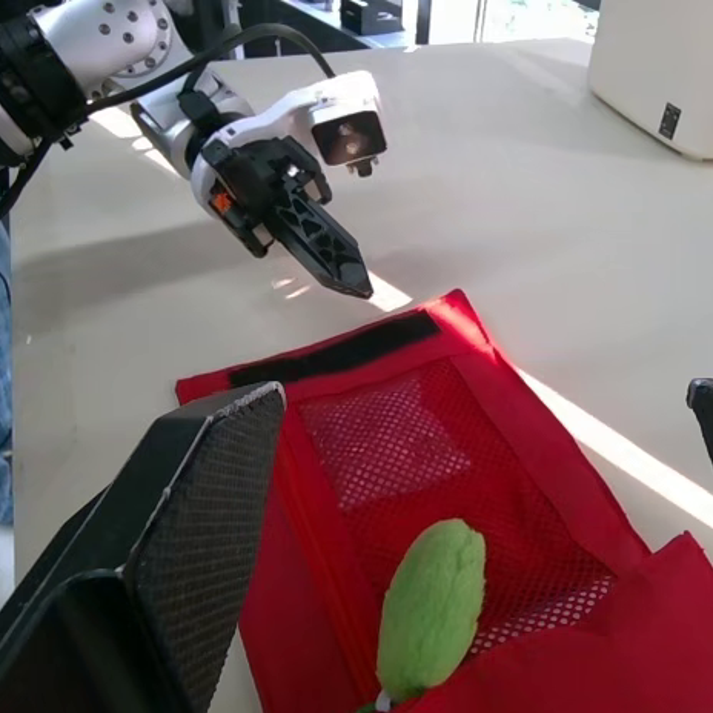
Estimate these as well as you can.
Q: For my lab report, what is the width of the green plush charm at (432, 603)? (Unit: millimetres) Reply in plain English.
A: Width-wise, the green plush charm at (432, 603) comes in at 32 mm.
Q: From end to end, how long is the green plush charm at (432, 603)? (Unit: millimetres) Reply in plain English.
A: The longest measurement of the green plush charm at (432, 603) is around 57 mm.
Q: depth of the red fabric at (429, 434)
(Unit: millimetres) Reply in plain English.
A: Relative to the camera, the red fabric at (429, 434) sits at a depth of 309 mm.
